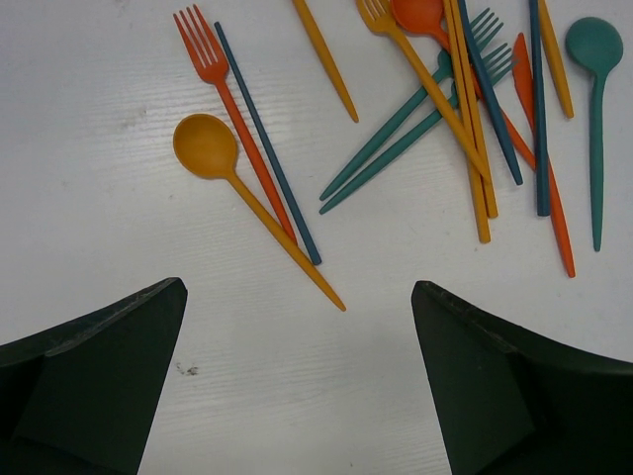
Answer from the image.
[request] Work out how far the orange spoon at <205, 146> is from the camera's viewpoint. In cm, please. Round it.
[reply] 27
[request] Work out how far the red-orange fork at <203, 45> is from the camera's viewpoint. In cm, please. Round it.
[reply] 27
[request] Work out how far the teal spoon at <593, 45> is from the camera's viewpoint. In cm, please. Round it.
[reply] 28
